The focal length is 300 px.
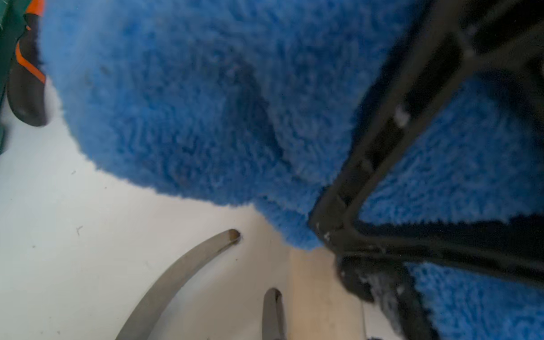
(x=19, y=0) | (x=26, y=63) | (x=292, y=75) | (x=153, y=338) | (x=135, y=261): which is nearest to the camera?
(x=292, y=75)

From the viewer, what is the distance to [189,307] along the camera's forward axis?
0.586 feet

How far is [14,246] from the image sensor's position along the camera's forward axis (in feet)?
0.73

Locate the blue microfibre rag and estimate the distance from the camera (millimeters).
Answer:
(224, 71), 56 millimeters

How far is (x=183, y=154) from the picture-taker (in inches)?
2.44

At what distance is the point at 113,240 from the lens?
207 millimetres

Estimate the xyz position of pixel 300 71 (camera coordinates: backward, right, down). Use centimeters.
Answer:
(-5.3, 0.5, -1.6)

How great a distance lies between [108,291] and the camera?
0.19 m

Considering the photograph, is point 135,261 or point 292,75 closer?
point 292,75

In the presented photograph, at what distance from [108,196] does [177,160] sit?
0.600 ft

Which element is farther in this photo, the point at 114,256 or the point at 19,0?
the point at 19,0

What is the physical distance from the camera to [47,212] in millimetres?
227

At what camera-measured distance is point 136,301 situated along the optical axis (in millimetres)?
188

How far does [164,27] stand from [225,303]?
0.15 metres

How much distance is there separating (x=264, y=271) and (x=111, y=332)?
90mm

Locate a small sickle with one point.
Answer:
(327, 321)

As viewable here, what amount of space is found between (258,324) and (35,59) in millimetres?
255

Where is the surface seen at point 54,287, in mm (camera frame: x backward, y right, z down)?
(-203, -126, 66)

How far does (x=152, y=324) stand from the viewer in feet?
0.58
